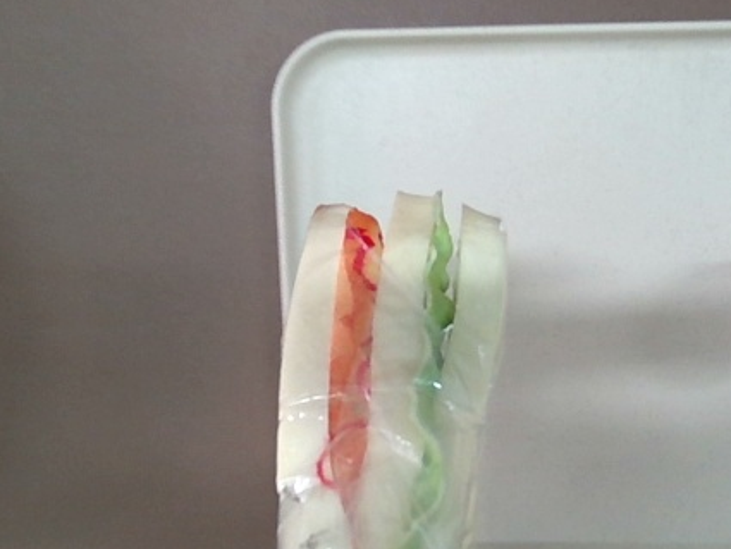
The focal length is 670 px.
Operator: How far is the spot at pixel (x=98, y=50) beyond the spot at pixel (x=353, y=341) as seen from the camera? Reply in plain English.
Robot: Depth-wise, the spot at pixel (x=98, y=50) exceeds the spot at pixel (x=353, y=341) by 7.8 inches.
Operator: How far is the tray at (x=651, y=136) beyond the sandwich at (x=384, y=429) as seen from the camera? Reply in plain English.
Robot: Depth-wise, the tray at (x=651, y=136) exceeds the sandwich at (x=384, y=429) by 6.7 inches.
Operator: How far is the spot at pixel (x=238, y=530) beyond the spot at pixel (x=718, y=64) as seen from the camera? Reply in plain English.
Robot: Depth-wise, the spot at pixel (x=238, y=530) exceeds the spot at pixel (x=718, y=64) by 2.5 inches.
